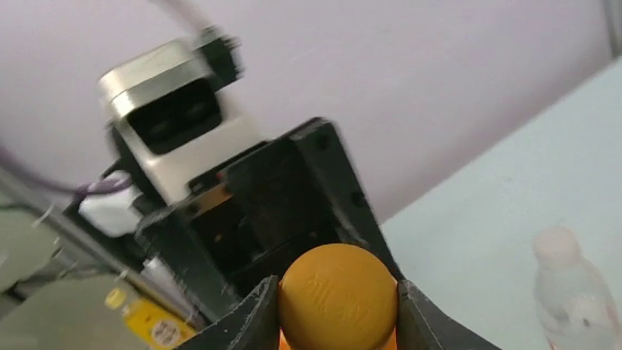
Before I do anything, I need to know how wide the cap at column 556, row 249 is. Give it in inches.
About 1.2 in.

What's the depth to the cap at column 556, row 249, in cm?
About 32.4 cm.

